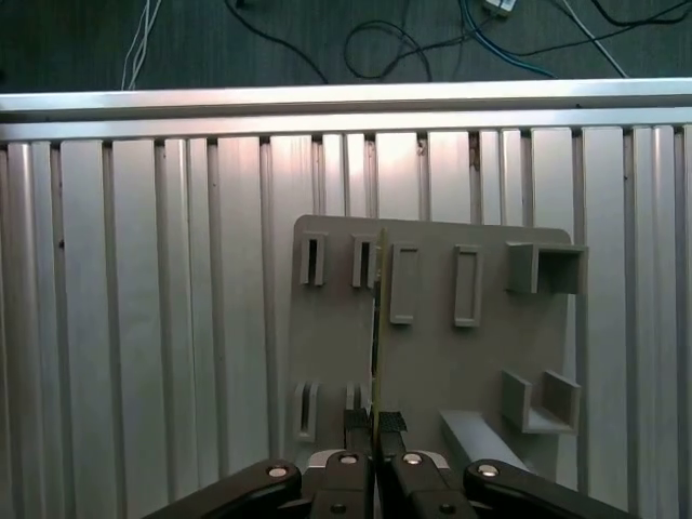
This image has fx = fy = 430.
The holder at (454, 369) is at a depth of 31.8 centimeters.
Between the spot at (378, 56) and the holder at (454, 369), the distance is 104.1 centimeters.
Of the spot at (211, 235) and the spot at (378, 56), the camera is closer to the spot at (211, 235).
